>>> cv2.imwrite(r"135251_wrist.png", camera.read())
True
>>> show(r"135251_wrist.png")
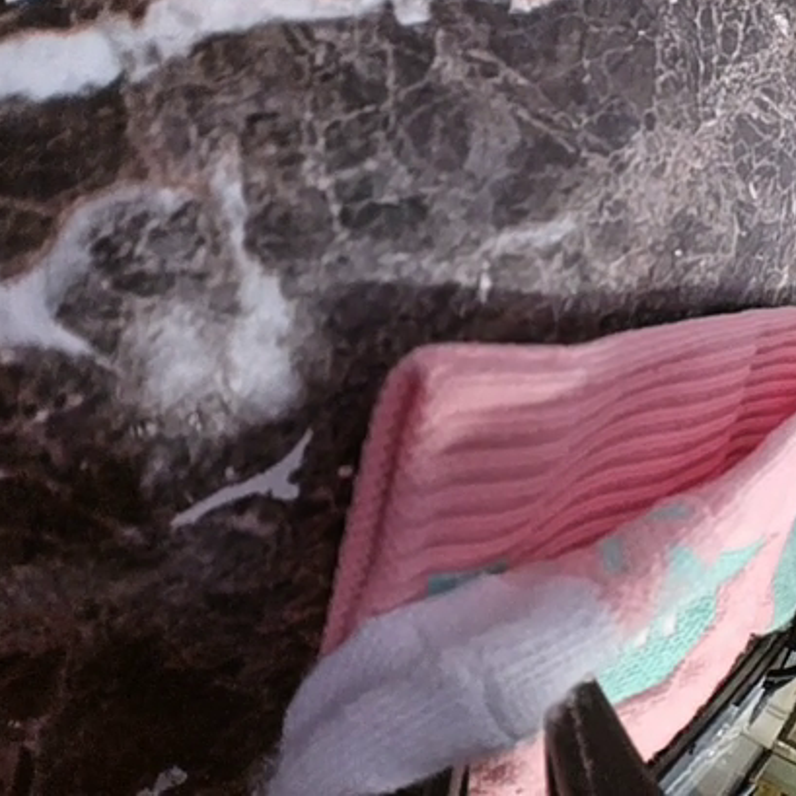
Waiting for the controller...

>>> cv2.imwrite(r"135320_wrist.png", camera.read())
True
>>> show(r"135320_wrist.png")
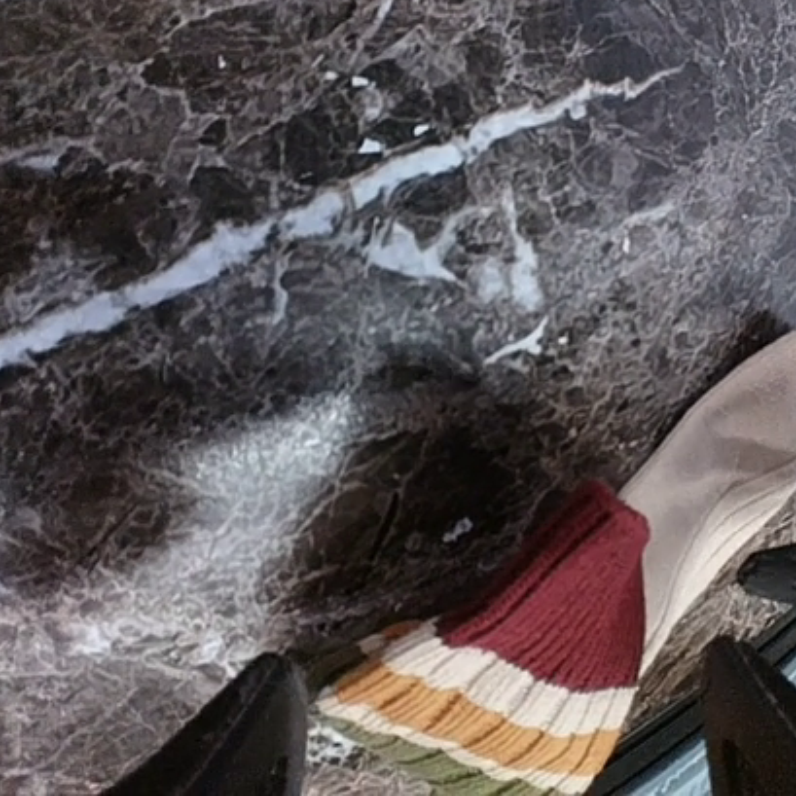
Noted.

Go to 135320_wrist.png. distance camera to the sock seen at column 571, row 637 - 12.8 cm
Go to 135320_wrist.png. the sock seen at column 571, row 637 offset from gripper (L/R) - right by 1.5 cm
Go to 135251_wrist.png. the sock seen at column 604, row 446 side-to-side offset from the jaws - right by 1.7 cm
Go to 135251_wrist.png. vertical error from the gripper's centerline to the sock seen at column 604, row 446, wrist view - up by 2.3 cm
